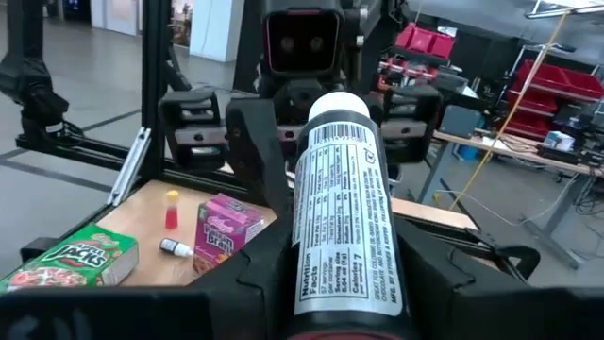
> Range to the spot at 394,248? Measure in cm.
Around 7.9 cm.
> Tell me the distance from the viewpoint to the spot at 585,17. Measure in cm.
Roughly 428.1 cm from the viewpoint.
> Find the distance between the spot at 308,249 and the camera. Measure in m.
The spot at 308,249 sits about 0.078 m away.
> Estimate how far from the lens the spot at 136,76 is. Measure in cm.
I'd say 436.3 cm.
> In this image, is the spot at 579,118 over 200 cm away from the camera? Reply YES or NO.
YES
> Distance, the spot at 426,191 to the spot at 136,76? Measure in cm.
roughly 416.3 cm
